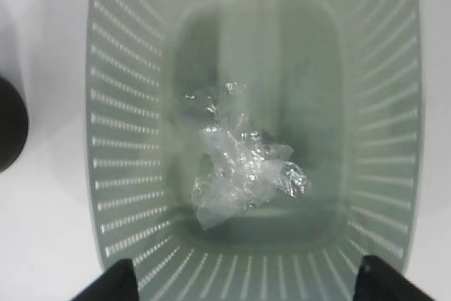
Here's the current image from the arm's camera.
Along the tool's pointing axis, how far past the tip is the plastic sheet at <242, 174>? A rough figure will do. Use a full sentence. Measured along the approach axis, the fingertips are short of the plastic sheet at <242, 174> by 156 mm.
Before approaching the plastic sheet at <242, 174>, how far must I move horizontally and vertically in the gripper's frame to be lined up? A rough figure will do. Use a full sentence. The sideways and vertical offset from the gripper's axis to the plastic sheet at <242, 174> is 2 mm right and 36 mm down.
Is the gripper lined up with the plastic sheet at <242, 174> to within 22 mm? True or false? False
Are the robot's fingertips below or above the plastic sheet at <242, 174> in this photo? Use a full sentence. The robot's fingertips appear below the plastic sheet at <242, 174> in the photo.
